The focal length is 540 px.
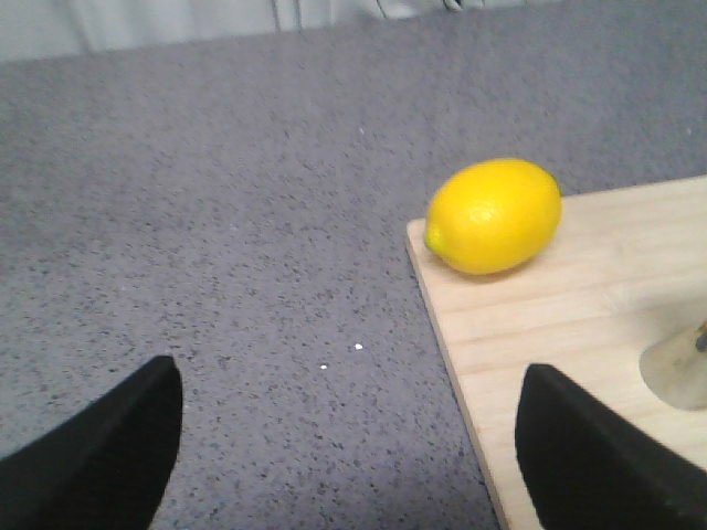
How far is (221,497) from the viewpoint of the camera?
27.3 cm

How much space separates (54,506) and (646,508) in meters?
0.074

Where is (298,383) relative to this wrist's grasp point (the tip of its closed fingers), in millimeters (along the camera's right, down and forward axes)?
(-31, 48, 197)

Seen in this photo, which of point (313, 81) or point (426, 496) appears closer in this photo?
point (426, 496)

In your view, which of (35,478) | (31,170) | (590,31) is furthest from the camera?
(590,31)

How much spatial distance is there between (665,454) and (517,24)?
579 mm

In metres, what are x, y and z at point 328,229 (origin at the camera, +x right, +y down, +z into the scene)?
(-0.018, -0.010, 0.392)

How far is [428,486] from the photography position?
276 mm

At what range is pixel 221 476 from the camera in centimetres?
28.0

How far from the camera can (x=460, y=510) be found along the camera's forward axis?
0.880 ft

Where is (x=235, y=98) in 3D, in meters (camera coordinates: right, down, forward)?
(-0.109, -0.132, 0.503)

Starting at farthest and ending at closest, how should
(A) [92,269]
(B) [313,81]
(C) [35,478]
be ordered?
(B) [313,81], (A) [92,269], (C) [35,478]

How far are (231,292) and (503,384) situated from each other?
0.178 metres

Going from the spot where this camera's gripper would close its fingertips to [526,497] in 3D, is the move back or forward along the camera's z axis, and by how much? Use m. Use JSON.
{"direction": "forward", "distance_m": 0.139}

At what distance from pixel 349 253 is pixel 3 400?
222 millimetres

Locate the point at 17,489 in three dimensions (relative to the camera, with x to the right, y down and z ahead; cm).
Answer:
(-4.1, 3.0, 6.7)

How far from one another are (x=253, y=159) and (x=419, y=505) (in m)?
0.288

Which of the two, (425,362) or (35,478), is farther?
(425,362)

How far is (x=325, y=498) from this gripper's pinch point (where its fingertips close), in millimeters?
182

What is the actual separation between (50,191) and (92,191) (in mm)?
33

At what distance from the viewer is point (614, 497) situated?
79mm

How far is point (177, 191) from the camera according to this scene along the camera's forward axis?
0.422 meters

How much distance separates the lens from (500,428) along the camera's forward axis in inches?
10.85

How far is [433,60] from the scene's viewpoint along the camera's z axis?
0.540 metres

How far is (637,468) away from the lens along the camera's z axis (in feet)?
0.251

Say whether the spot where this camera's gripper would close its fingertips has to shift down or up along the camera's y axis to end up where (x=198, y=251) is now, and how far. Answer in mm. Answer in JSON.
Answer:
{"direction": "up", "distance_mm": 27}

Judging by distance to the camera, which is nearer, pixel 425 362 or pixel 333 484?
pixel 333 484
